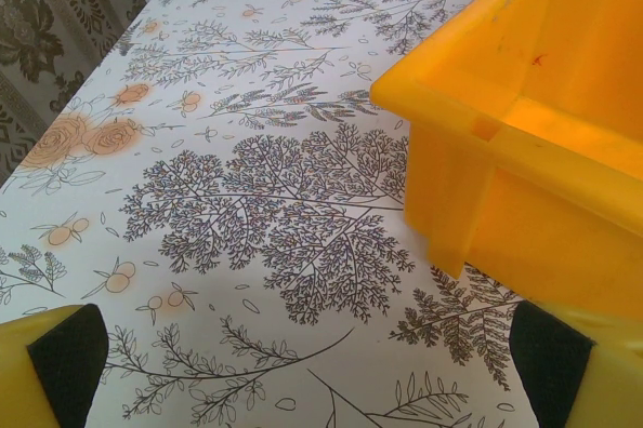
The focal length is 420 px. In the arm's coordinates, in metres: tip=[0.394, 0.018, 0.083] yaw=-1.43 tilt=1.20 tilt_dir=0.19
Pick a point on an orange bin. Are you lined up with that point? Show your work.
Orange bin: pixel (519, 97)
Where the gripper would land if it went straight down: (335, 402)
Error right in the image ≈ 0.104 m
Error up in the image ≈ 0.133 m
Image right, in the arm's axes = (cos(yaw), sin(yaw)) = (cos(-1.43), sin(-1.43)) = (0.140, -0.990)
Image up, in the arm's axes = (-sin(yaw), cos(yaw)) = (0.990, 0.140)
Move = error right × image right + error up × image up = 0.104 × (0.140, -0.990) + 0.133 × (0.990, 0.140) = (0.146, -0.084) m
New position = tip + move = (0.394, 0.018) + (0.146, -0.084) = (0.540, -0.066) m
Distance to move = √(0.146² + (-0.084)²) = 0.168 m
Lined up (within 0.02 m)? 0.168 ≥ 0.02, so no
